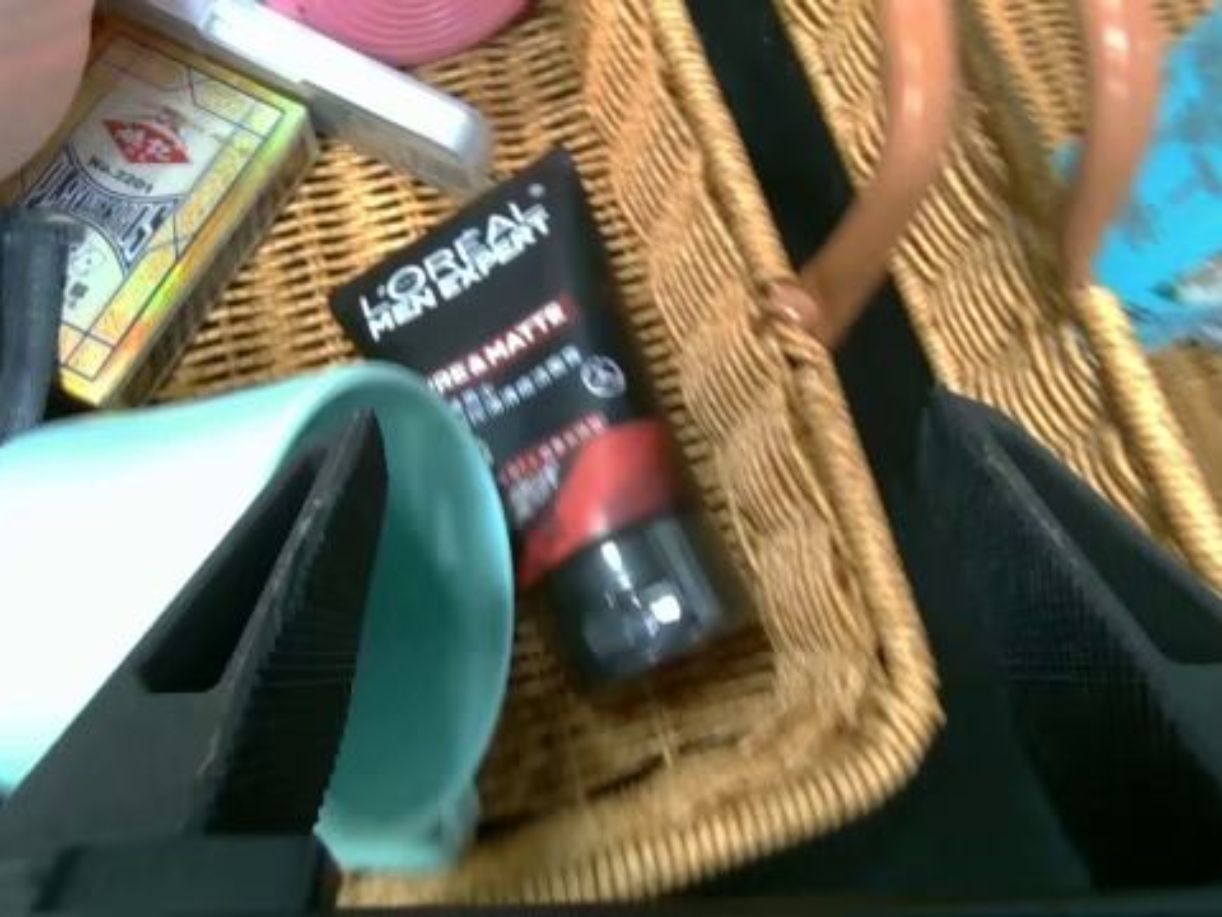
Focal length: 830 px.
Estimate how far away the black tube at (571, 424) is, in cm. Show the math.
Physical size: about 12.1 cm
Edge pixels: (444, 223), (708, 640)
Size in the image = sqrt((708 - 444)^2 + (640 - 223)^2) = 494 px
Depth = focal length * physical size / size in the image = 830 * 12.1 / 494 = 20.3 cm
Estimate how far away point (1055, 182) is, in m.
0.195
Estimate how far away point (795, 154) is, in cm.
26.1
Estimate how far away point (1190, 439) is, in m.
0.248
